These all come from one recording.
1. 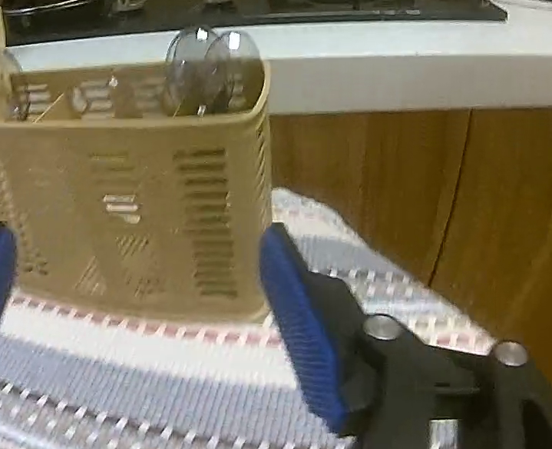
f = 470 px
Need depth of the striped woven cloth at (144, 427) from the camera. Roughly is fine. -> approximately 241 mm
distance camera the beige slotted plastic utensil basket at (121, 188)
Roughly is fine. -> approximately 230 mm
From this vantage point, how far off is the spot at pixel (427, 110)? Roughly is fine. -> approximately 390 mm
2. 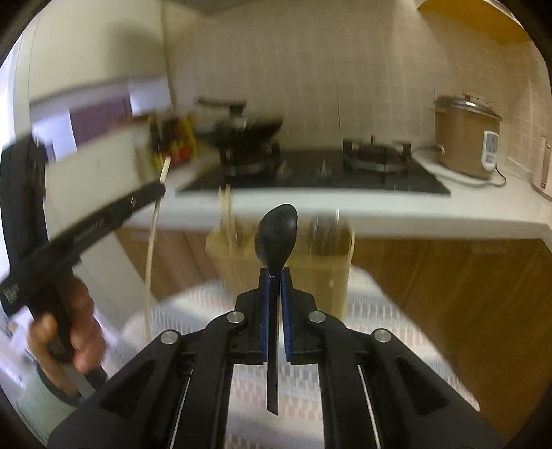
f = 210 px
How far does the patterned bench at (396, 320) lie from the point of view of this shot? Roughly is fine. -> approximately 268 mm
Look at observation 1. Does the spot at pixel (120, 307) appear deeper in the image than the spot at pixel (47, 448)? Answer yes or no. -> yes
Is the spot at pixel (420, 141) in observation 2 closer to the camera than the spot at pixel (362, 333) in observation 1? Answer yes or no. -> no
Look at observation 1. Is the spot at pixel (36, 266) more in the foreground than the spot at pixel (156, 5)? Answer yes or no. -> yes
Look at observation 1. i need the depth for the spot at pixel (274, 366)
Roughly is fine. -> approximately 273 mm
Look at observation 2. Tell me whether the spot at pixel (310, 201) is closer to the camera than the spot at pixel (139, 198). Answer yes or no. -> no
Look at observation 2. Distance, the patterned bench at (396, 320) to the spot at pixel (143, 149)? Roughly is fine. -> approximately 898 mm
